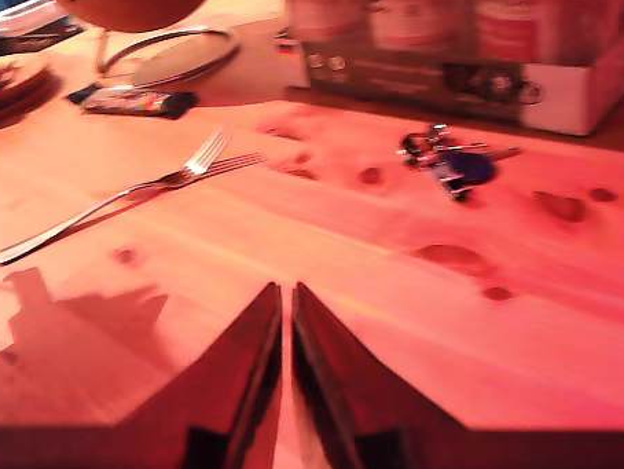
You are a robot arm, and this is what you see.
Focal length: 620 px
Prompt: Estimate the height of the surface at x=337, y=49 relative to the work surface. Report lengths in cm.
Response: It's 4.8cm up.

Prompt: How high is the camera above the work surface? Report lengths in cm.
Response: The camera is at 25.9cm.

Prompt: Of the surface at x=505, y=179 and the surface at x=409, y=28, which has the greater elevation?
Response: The surface at x=409, y=28 is higher.

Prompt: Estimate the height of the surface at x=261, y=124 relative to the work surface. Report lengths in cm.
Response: It's 0.0cm up.

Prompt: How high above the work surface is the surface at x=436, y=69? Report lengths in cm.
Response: Its height is 4.0cm.

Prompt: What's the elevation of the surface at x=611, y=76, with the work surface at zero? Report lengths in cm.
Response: It's 3.4cm up.

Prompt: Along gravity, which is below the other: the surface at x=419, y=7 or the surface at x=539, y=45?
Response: The surface at x=539, y=45 is lower.

